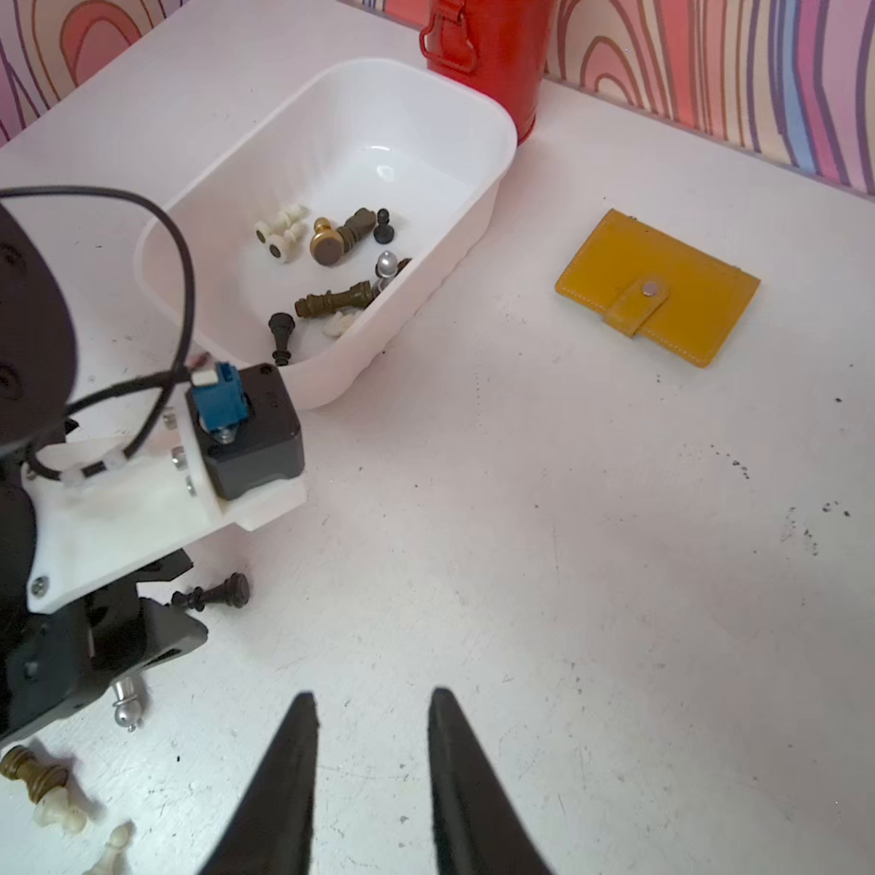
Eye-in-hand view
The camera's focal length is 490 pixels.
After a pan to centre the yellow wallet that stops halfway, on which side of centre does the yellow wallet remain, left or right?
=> Right.
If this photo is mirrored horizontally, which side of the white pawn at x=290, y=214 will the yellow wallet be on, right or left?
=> Left.
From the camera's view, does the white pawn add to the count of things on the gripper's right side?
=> No.
